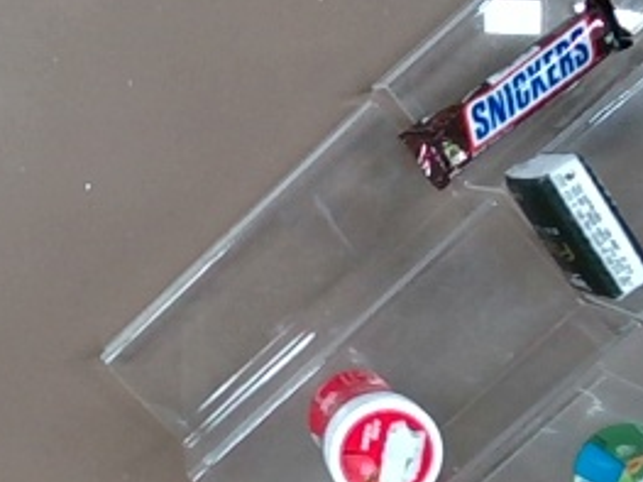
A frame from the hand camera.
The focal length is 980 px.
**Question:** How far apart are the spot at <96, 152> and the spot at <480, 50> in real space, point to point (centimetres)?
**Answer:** Around 23.7 cm.

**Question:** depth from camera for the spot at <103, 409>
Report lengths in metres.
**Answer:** Around 0.599 m.

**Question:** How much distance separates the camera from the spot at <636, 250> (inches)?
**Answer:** Around 18.6 in.

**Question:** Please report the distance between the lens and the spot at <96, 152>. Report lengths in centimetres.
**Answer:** Around 58.9 cm.

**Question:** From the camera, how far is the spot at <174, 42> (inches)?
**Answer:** Around 23.2 in.

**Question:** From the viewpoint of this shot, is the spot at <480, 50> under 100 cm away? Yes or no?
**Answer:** Yes.

